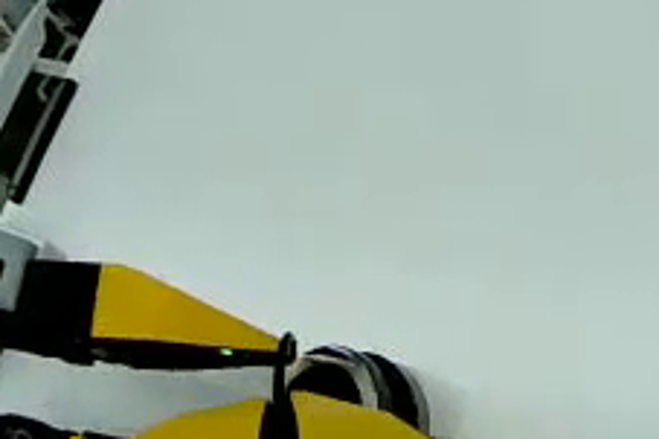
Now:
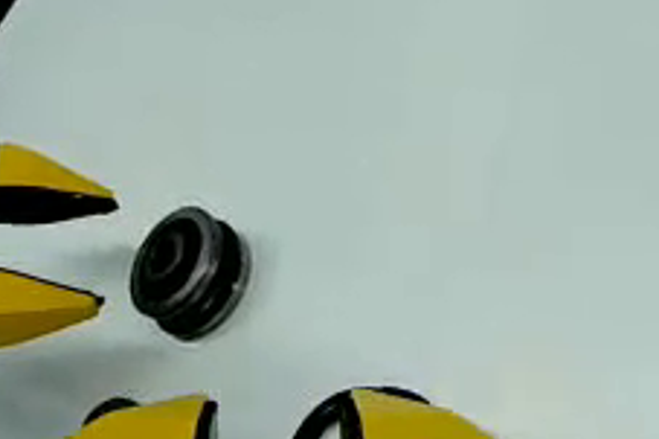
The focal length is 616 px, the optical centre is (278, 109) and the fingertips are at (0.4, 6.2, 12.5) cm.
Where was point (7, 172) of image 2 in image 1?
[114, 317]
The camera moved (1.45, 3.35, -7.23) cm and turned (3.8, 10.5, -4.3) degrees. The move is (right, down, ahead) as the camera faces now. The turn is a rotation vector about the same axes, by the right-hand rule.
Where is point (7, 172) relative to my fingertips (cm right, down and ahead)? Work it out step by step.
In image 1: (114, 317)
Lens distortion: large, but it mostly cancels out here
Corrected for the turn = (114, 317) rotated by (-3.8, -10.5, 4.3) degrees = (-40, 362)
Parallax in y = 362 − 172 = 190 px
Pixels from centre = 362 − 109 = 253 px
Depth = (focal length × move down − pixels from centre × move ahead) ÷ parallax = (616 × 3.35 − 253 × (-7.23)) ÷ 190 = (2063.6 − (-1829.19)) ÷ 190 = 3892.79 ÷ 190 = 20.5 cm
Right of the camera ≈ -9.7 cm
Down from the camera ≈ 2.3 cm
Offset = (right, down, depth) − fingertips = (-9.7, 2.3, 20.5) − (0.4, 6.2, 12.5) = (-10.1, -3.9, 8.0) cm
If I closed now, would that point be between the fingertips? no
